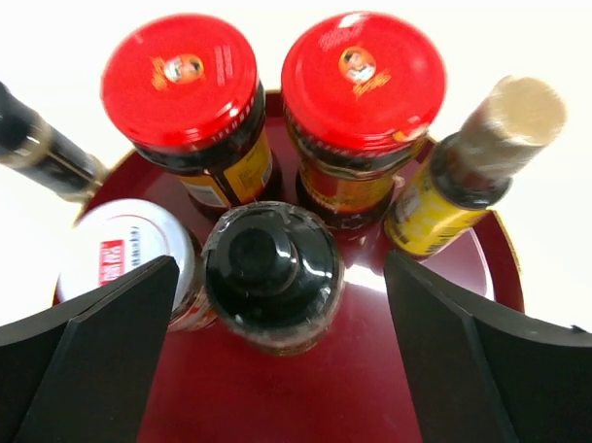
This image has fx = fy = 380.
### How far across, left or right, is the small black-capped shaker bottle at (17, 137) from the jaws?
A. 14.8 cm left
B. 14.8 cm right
A

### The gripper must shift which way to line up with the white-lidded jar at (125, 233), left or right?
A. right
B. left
B

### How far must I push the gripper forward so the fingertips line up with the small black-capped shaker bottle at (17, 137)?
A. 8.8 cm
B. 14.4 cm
A

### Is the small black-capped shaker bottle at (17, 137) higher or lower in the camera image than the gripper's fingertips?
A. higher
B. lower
A

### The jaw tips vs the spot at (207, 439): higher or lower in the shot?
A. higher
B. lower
A

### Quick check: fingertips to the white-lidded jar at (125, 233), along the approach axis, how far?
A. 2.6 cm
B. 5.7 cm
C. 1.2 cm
A

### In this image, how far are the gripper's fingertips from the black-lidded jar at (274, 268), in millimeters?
29 mm

